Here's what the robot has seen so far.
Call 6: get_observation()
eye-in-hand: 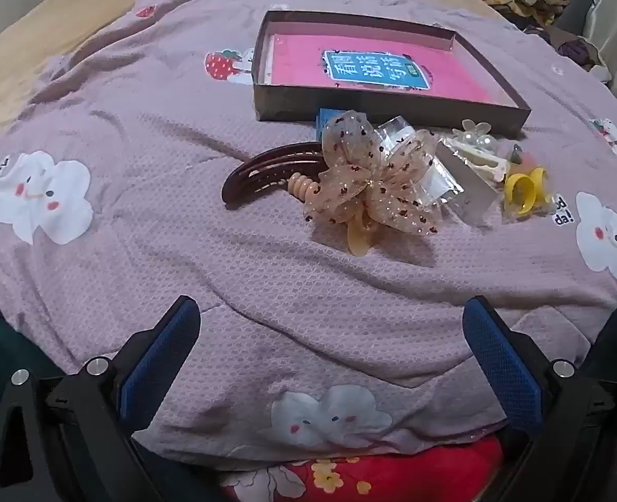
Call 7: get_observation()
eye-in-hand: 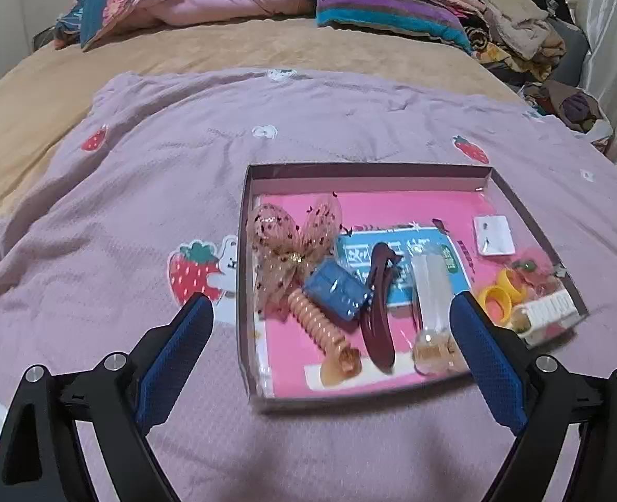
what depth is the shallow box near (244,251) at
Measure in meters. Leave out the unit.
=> 0.248
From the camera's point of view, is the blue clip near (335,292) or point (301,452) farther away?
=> blue clip near (335,292)
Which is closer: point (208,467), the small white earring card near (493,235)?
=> point (208,467)
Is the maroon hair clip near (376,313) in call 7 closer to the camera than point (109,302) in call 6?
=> nope
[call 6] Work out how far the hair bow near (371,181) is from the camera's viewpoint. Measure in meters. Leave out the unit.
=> 0.204
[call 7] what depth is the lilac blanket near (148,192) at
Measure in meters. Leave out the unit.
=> 0.307
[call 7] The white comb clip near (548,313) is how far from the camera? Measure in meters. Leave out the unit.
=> 0.212
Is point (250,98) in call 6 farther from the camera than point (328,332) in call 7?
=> yep
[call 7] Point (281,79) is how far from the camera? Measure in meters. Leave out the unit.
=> 0.516
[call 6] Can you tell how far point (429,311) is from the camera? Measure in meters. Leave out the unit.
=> 0.202
